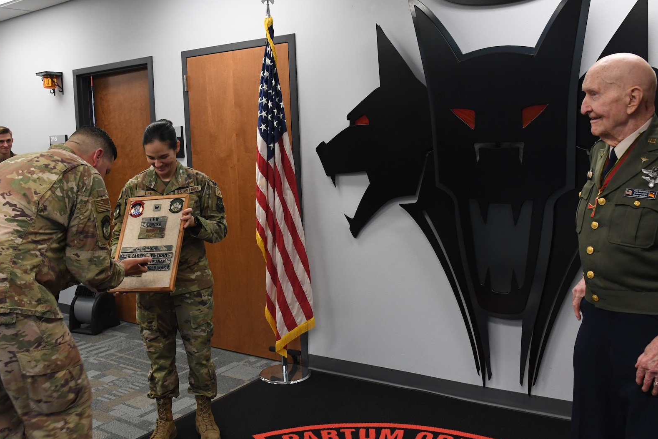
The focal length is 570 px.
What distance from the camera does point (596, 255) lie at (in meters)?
1.85

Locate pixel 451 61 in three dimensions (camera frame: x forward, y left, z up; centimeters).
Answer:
(313, -67, 86)

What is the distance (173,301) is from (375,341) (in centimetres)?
139

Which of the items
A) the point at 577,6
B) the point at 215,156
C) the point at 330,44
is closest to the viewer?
the point at 577,6

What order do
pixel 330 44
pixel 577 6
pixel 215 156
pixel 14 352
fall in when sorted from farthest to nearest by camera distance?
pixel 215 156, pixel 330 44, pixel 577 6, pixel 14 352

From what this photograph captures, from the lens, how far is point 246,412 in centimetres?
322

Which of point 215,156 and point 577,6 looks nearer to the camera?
point 577,6

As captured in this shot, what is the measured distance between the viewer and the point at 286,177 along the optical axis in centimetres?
360

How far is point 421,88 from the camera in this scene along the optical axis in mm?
3259

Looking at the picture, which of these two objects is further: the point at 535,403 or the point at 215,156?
the point at 215,156

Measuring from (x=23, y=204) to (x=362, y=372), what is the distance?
2.45 meters

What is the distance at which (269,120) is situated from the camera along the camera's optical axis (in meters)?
3.52

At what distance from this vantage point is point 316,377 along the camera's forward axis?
3741mm

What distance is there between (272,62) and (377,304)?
1.64 metres

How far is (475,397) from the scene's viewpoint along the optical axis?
130 inches

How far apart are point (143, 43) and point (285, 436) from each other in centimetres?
326

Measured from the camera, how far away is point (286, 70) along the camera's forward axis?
376cm

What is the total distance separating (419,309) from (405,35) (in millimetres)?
1603

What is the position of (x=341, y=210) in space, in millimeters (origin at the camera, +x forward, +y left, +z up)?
(3661, -78, 60)

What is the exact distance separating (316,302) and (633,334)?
2.32 metres

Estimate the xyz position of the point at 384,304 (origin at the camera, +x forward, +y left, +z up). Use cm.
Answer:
(355, -34, -53)

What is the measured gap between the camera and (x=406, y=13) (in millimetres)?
3267

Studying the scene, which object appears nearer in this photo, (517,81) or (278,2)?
(517,81)
